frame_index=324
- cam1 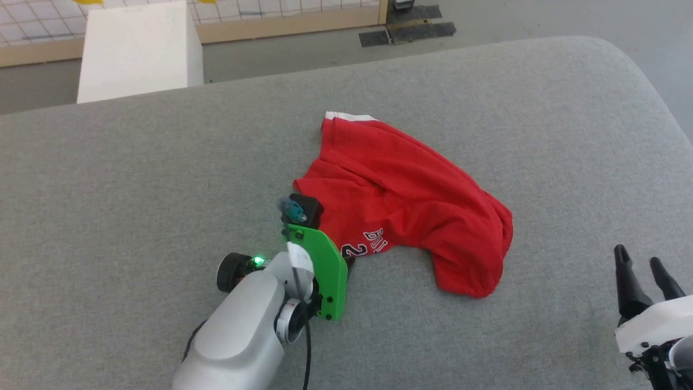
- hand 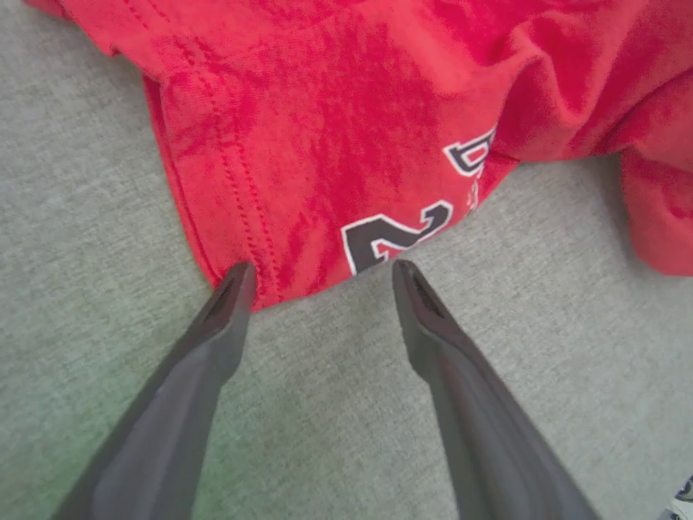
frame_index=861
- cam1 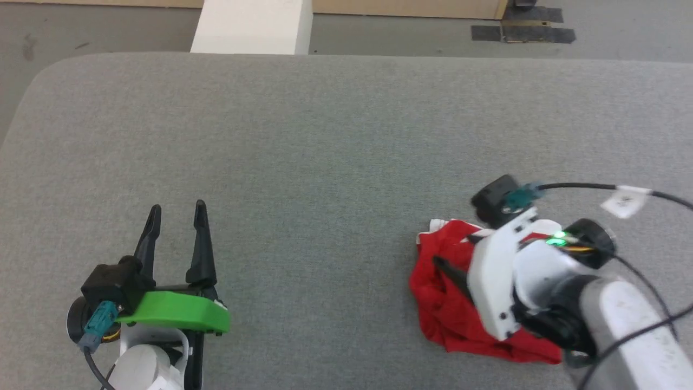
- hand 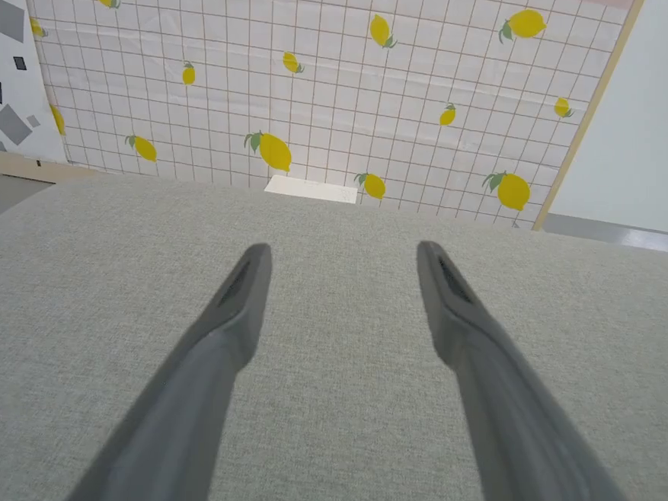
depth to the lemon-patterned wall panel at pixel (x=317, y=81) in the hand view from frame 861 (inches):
31
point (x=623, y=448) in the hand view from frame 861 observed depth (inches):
8
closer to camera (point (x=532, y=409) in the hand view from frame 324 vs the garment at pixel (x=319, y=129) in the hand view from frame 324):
garment at pixel (x=319, y=129) in the hand view from frame 324
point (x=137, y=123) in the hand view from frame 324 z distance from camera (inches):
4
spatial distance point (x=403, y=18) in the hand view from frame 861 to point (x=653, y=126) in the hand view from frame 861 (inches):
29
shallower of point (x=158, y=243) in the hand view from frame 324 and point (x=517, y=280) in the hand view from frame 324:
point (x=158, y=243) in the hand view from frame 324
